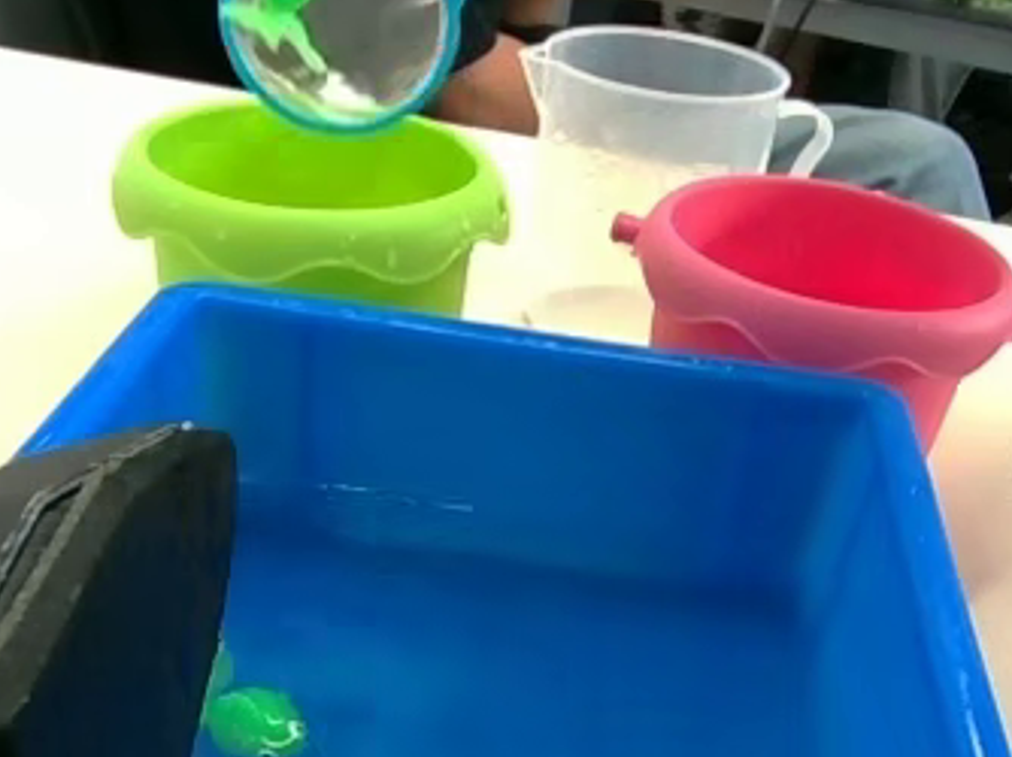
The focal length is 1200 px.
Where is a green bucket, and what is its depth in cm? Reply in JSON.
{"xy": [262, 168], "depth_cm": 40.9}
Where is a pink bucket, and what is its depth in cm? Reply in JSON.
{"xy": [834, 310], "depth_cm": 32.7}
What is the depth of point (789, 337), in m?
0.331
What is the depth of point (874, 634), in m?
0.276
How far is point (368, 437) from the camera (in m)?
0.340
